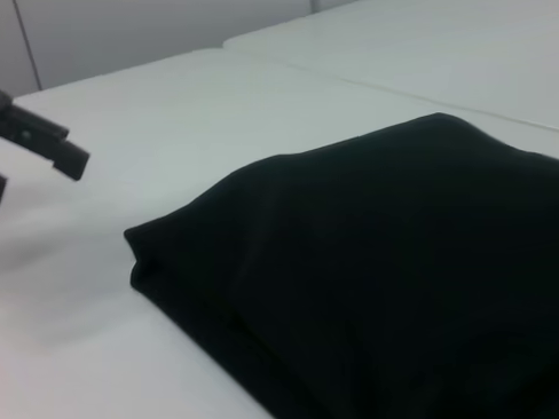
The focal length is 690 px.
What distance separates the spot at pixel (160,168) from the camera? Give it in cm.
54.6 centimetres
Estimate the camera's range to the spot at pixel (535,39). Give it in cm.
73.2 centimetres
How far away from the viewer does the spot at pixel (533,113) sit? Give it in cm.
54.7 centimetres
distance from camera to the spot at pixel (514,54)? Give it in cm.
69.5 centimetres
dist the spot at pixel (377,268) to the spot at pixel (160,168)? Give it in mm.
238 millimetres
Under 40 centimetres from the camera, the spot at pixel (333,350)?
yes
